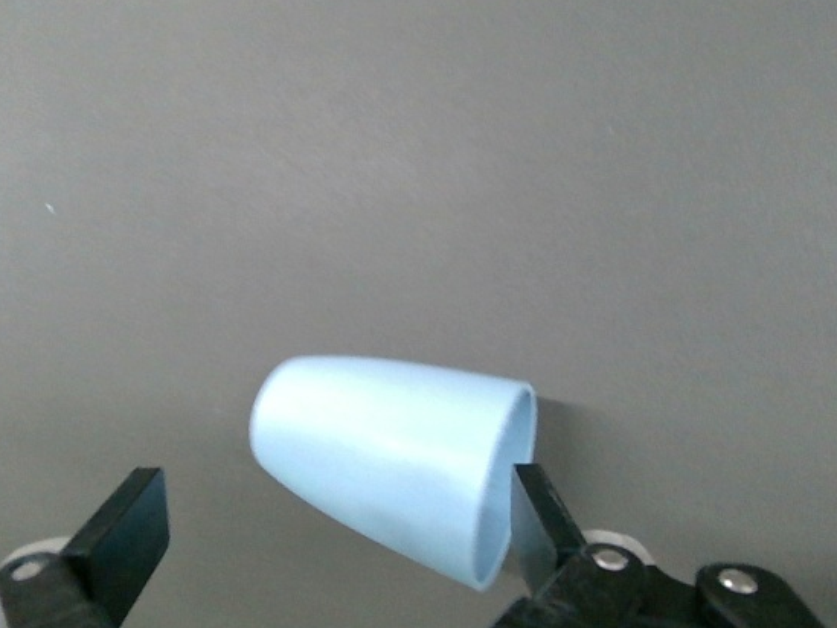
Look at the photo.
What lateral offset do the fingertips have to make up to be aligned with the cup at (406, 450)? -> 2.0 centimetres to the right
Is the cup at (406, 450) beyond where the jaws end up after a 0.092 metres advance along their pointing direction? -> No
